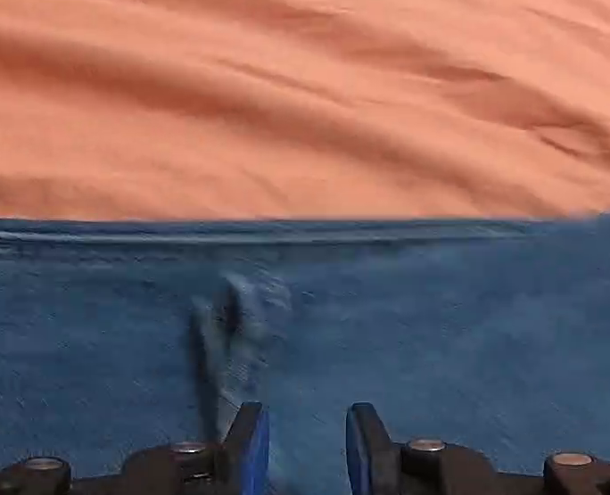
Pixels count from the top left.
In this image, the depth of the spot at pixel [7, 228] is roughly 9.4 in.
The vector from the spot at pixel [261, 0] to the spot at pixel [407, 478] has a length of 13.4 in.
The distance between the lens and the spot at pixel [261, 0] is 15.2 in.
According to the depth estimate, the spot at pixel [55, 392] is 8.2 in from the camera.
